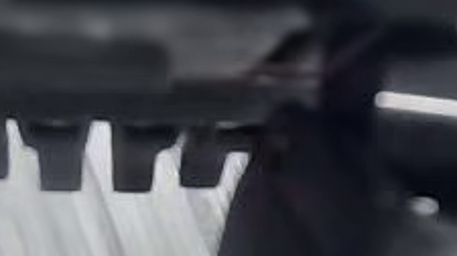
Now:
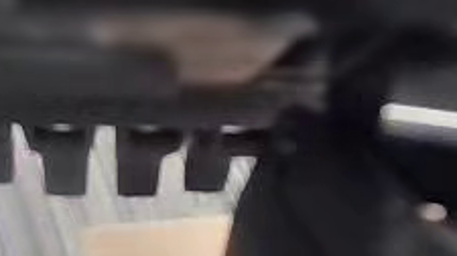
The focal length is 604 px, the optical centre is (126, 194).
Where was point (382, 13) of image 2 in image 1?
on the gripper
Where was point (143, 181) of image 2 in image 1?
on the gripper
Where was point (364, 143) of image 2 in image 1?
on the gripper
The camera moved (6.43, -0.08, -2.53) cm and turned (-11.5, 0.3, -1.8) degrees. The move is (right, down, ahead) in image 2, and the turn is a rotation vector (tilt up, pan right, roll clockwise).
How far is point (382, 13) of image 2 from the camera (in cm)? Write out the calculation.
Match in image 1: it moves with the camera, so can't triangulate
Depth by eye ≈ 5.2 cm
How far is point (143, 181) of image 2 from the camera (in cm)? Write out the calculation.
Match in image 1: it moves with the camera, so can't triangulate
Depth by eye ≈ 12.9 cm
